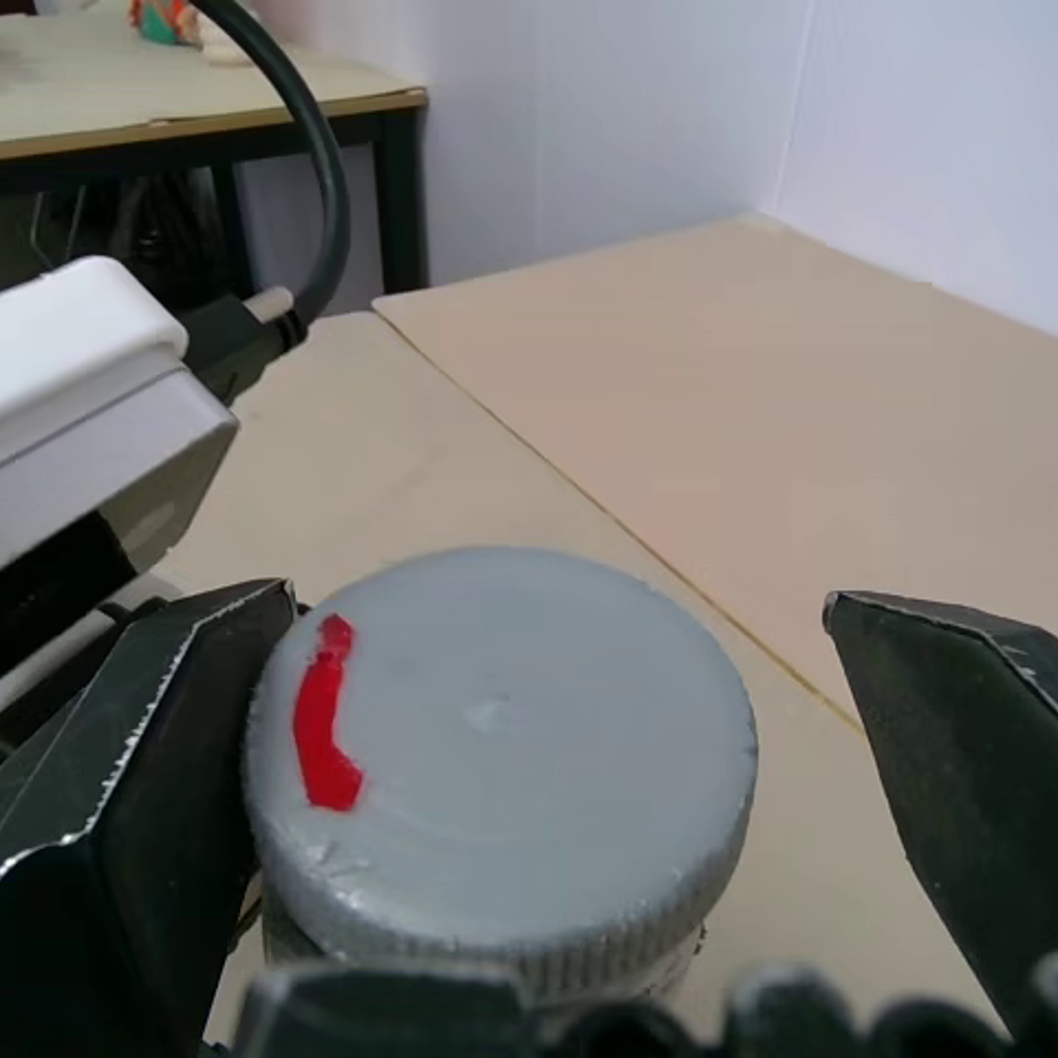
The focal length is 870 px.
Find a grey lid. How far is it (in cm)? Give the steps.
Position in the image: (545, 726)
Edge pixels: (253, 714), (745, 817)
Apparent span = √((745 - 253)² + (817 - 714)²) = 503 px
Actual span ≈ 4.4 cm
Depth = focal length × actual span / apparent span = 870 × 4.4 / 503 = 7.6 cm
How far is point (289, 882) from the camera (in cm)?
7.0
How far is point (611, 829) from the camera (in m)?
0.07
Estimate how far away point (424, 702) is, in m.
0.08
